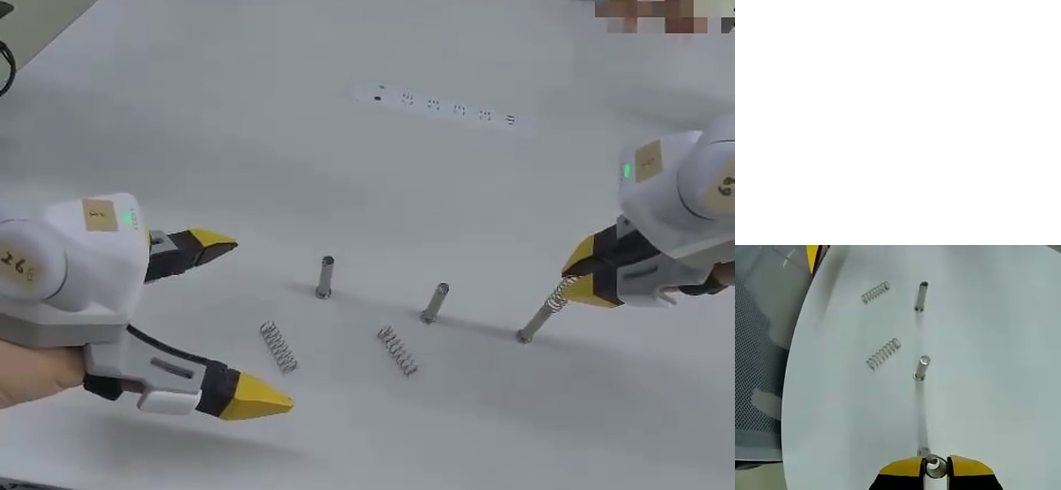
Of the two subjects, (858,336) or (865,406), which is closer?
(865,406)

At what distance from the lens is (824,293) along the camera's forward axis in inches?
11.81

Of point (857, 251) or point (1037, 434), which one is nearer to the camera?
point (1037, 434)

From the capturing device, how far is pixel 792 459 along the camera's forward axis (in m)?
0.200

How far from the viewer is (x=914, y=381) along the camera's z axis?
0.793ft

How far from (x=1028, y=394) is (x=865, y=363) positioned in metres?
0.255

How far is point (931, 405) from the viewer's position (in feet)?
0.757

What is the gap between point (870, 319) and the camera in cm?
27.7

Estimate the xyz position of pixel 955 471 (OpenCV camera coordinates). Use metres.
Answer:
(0.028, 0.054, 0.081)

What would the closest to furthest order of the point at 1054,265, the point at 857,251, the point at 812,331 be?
the point at 812,331
the point at 857,251
the point at 1054,265

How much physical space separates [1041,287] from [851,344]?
481 millimetres

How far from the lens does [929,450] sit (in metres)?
0.209

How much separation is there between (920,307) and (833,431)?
0.219 meters

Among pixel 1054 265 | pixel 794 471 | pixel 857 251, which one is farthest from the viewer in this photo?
pixel 1054 265

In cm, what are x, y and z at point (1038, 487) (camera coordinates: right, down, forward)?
(21.4, 19.2, 17.7)

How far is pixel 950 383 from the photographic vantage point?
24.1 cm

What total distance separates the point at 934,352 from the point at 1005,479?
21.5 centimetres

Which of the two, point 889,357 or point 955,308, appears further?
point 955,308

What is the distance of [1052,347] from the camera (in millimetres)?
270

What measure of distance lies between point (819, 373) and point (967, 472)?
0.750ft

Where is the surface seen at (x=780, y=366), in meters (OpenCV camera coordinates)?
(-0.205, -0.006, 0.267)

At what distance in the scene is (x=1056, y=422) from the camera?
0.216 metres

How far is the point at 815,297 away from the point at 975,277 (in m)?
0.318
